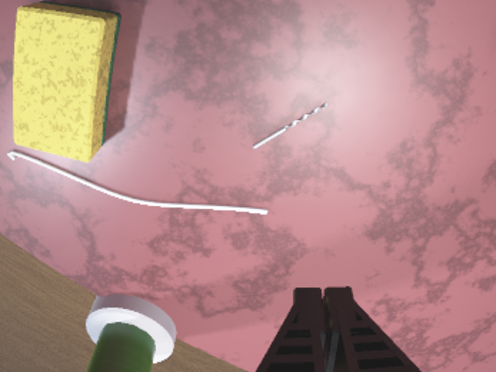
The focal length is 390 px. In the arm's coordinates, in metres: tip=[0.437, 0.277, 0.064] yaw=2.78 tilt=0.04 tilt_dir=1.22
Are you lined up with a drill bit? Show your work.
Drill bit: pixel (286, 128)
Where the gripper would land: (297, 124)
Error right in the picture: about -0.007 m
Error up in the picture: about -0.002 m
Picture right, in the arm's axes = (cos(yaw), sin(yaw)) = (cos(2.78), sin(2.78)) = (-0.935, 0.354)
Picture up, in the arm's axes = (-sin(yaw), cos(yaw)) = (-0.354, -0.935)
Move = error right * picture right + error up * picture up = -0.007 * (-0.935, 0.354) + (-0.002) * (-0.354, -0.935) = (0.007, -0.001) m
Goal = tip + move = (0.437, 0.277) + (0.007, -0.001) = (0.444, 0.276) m
Distance to move = sqrt(0.007^2 + (-0.001)^2) = 0.007 m
Lined up (within 0.02 m)? 0.007 < 0.02, so yes
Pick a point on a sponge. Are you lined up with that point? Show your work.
Sponge: pixel (63, 77)
Where the gripper would land: (297, 124)
Error right in the picture: about -0.137 m
Error up in the picture: about 0.048 m
Picture right, in the arm's axes = (cos(yaw), sin(yaw)) = (cos(2.78), sin(2.78)) = (-0.935, 0.354)
Picture up, in the arm's axes = (-sin(yaw), cos(yaw)) = (-0.354, -0.935)
Move = error right * picture right + error up * picture up = -0.137 * (-0.935, 0.354) + 0.048 * (-0.354, -0.935) = (0.111, -0.093) m
Goal = tip + move = (0.437, 0.277) + (0.111, -0.093) = (0.548, 0.184) m
Distance to move = sqrt(0.111^2 + (-0.093)^2) = 0.145 m
Lined up (within 0.02 m)? 0.145 >= 0.02, so no
